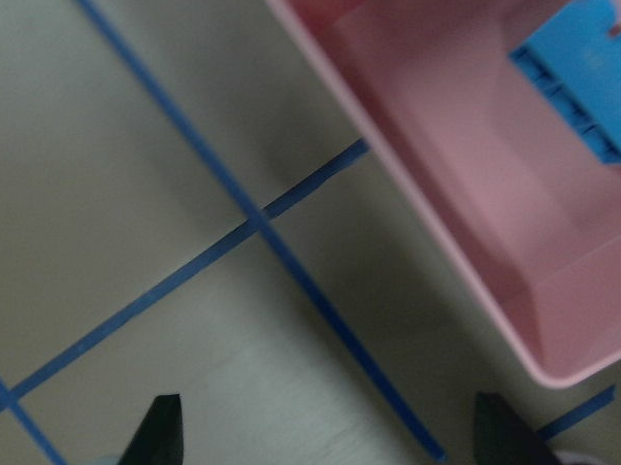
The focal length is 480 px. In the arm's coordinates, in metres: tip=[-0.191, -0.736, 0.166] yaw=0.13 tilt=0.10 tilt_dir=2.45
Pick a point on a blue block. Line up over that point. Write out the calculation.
Blue block: pixel (569, 58)
Going straight down, the gripper lands at: (330, 298)
Error right in the picture ≈ 0.141 m
Error up in the picture ≈ 0.148 m
Picture right, in the arm's axes = (cos(yaw), sin(yaw)) = (cos(0.13), sin(0.13)) = (0.992, 0.130)
Picture up, in the arm's axes = (-sin(yaw), cos(yaw)) = (-0.130, 0.992)
Move = error right × picture right + error up × picture up = 0.141 × (0.992, 0.130) + 0.148 × (-0.130, 0.992) = (0.121, 0.165) m
New position = tip + move = (-0.191, -0.736) + (0.121, 0.165) = (-0.070, -0.571) m
Length of the move = √(0.121² + 0.165²) = 0.205 m
Lined up to begin with (within 0.02 m)? 0.205 ≥ 0.02, so no
